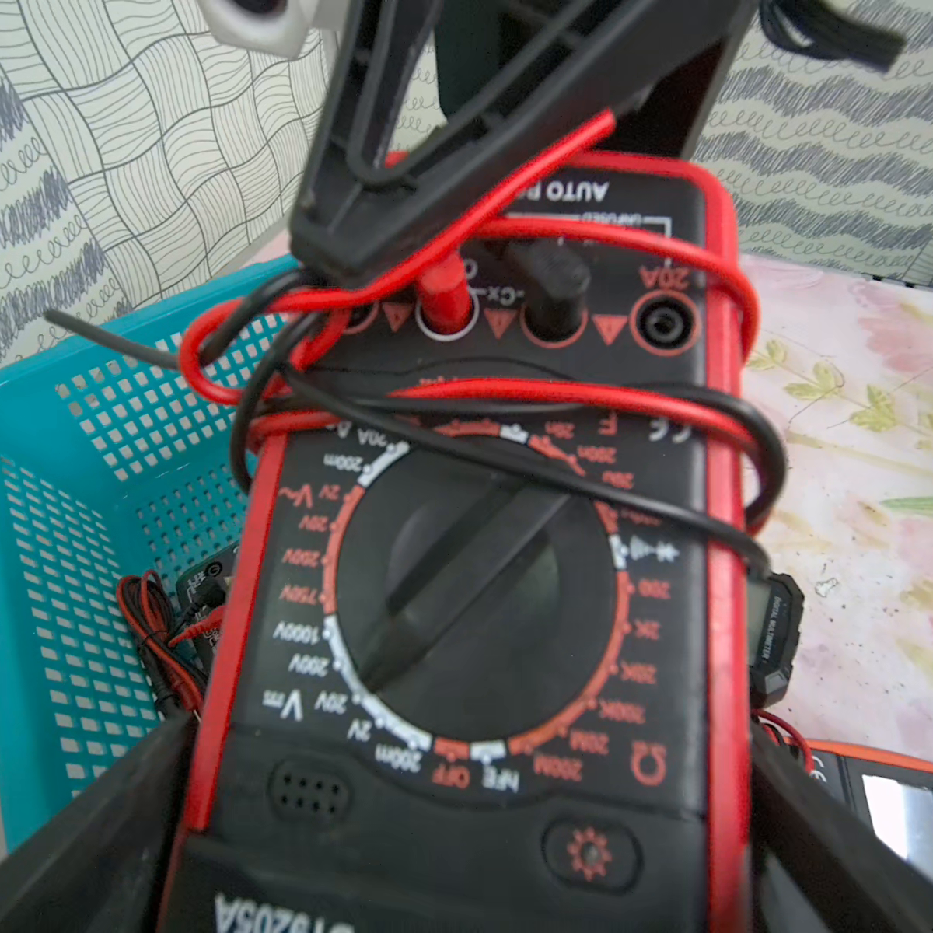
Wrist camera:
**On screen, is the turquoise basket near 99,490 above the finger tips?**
yes

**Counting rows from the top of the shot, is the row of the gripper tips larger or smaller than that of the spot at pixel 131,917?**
smaller

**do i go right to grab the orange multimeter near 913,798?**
yes

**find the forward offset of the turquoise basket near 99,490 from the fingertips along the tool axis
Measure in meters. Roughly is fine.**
0.25 meters

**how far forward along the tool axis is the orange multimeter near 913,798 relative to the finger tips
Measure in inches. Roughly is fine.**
3 inches

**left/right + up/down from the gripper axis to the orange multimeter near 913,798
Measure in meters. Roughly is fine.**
right 0.20 meters, down 0.14 meters

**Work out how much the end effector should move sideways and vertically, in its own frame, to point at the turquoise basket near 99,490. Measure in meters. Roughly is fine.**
left 0.24 meters, down 0.10 meters

